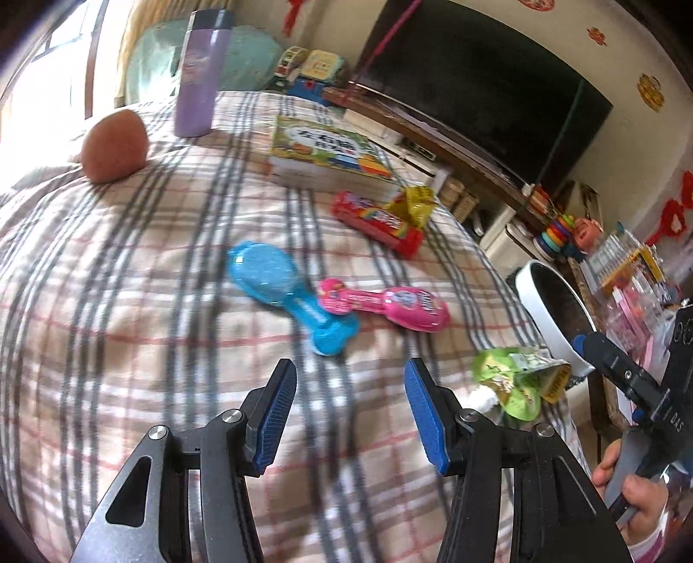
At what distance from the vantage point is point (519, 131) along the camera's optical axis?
0.87 m

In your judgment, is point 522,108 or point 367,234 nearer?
point 367,234

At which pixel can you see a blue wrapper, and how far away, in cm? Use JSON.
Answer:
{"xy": [282, 290], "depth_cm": 16.9}

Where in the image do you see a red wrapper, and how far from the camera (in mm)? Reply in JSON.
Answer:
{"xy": [377, 221], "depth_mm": 240}

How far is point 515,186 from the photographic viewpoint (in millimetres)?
1023

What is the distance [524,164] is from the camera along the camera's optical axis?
3.141 feet

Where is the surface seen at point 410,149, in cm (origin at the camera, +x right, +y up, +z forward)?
(29.4, 72.6, 113.5)

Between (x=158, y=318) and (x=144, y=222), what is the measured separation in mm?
103

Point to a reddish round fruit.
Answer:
[115, 144]

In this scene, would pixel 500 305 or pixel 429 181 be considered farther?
pixel 429 181

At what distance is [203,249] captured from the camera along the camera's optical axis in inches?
7.10

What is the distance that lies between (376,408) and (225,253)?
0.509 feet

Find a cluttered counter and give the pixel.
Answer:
(627, 277)

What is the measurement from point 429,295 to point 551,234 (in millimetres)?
1139

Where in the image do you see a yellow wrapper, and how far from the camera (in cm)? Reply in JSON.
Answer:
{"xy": [415, 203], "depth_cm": 25.3}

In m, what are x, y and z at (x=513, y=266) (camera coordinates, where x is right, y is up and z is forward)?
(0.757, 0.145, 1.071)

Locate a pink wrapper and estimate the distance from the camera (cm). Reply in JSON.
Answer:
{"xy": [390, 303], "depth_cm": 19.0}

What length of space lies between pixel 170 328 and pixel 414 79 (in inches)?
58.65

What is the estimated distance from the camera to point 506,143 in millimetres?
954

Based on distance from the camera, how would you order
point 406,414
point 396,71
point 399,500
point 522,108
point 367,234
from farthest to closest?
1. point 396,71
2. point 522,108
3. point 367,234
4. point 406,414
5. point 399,500

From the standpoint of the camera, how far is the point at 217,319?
153mm

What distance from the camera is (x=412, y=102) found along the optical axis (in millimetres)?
1087

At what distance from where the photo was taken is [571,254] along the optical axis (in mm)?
899
